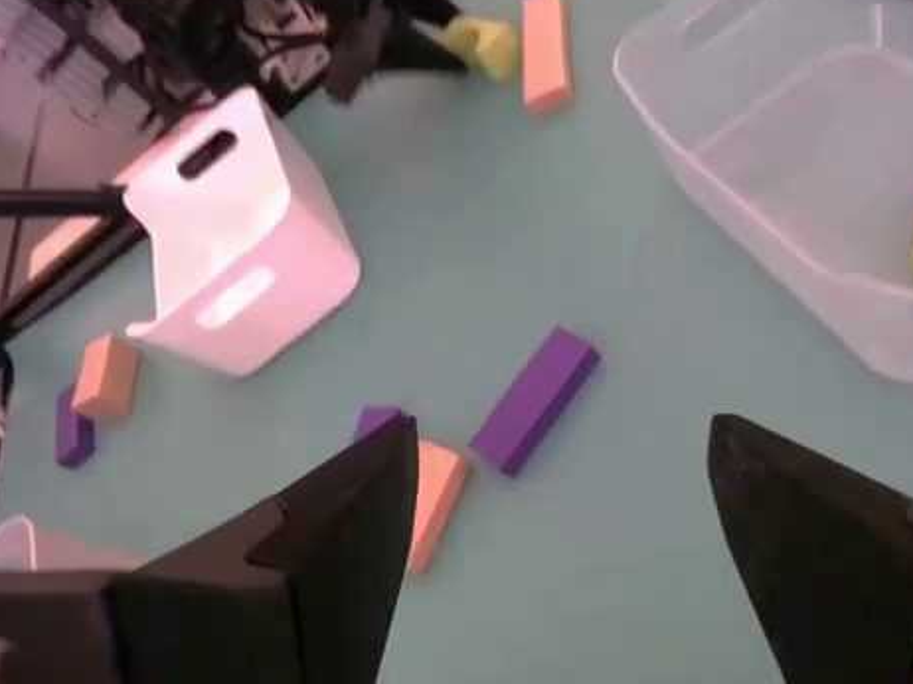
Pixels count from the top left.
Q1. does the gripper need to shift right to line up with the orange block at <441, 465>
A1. no

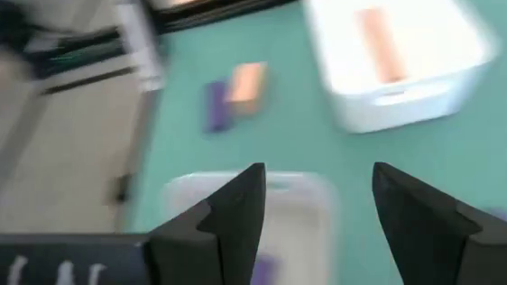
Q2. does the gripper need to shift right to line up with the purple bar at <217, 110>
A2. no

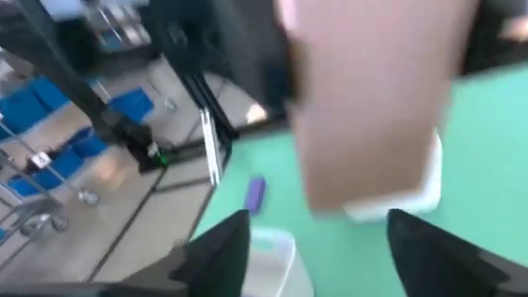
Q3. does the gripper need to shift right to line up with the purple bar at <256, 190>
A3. no

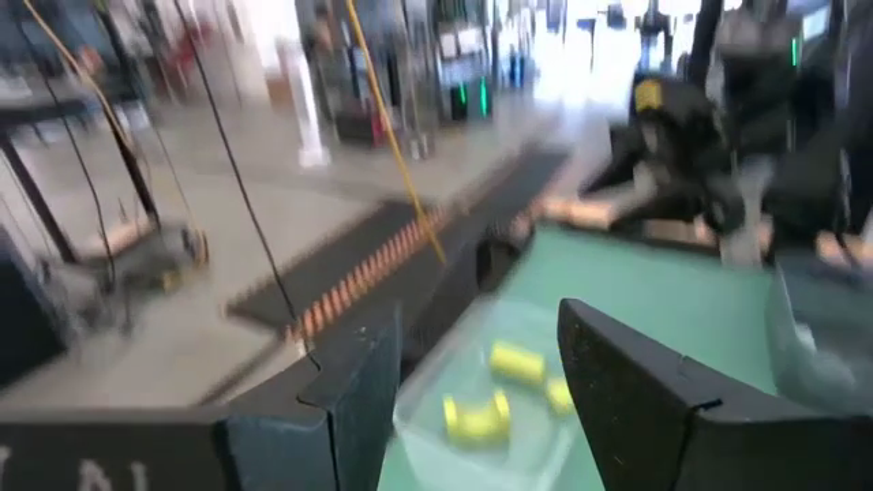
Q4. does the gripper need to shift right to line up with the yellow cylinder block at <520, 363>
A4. yes

